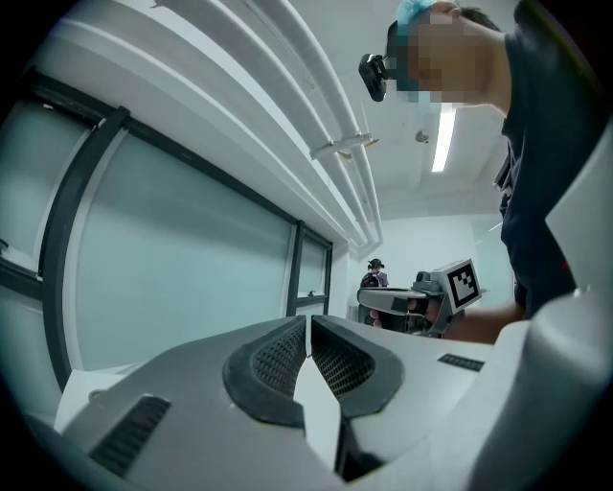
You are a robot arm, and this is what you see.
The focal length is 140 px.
Point [243, 267] has a depth from the camera of one hundred seven centimetres.
Seen from the camera, point [205, 302] lies at a depth of seventy-nine centimetres.
Point [354, 305] appears at a camera distance of two hundred forty-four centimetres.
When point [233, 120] and point [322, 213] are compared by distance to the camera, the closer is point [233, 120].
Along the camera's viewing axis, point [371, 271] is two hundred thirty-one centimetres out.
